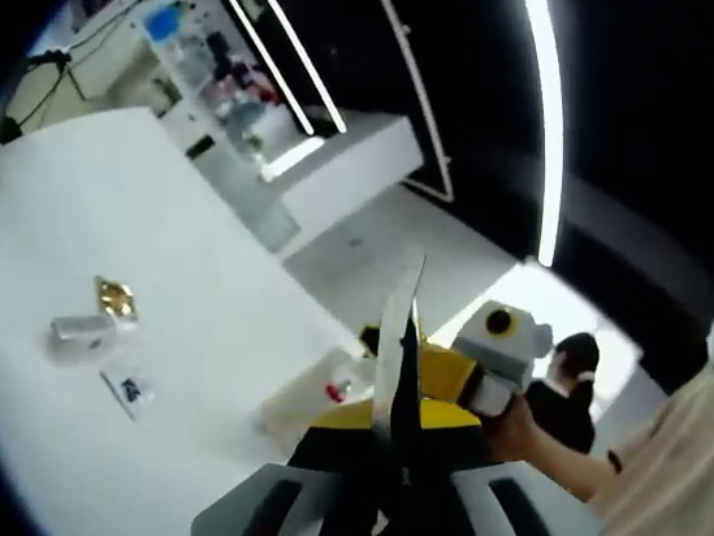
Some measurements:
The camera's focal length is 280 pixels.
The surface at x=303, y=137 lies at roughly 521.7 cm from the camera.
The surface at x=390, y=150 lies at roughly 285.2 cm from the camera.
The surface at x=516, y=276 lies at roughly 257.3 cm from the camera.
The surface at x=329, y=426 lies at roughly 8.4 cm from the camera.
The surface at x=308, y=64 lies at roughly 365.9 cm from the camera.
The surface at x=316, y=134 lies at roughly 502.4 cm from the camera.
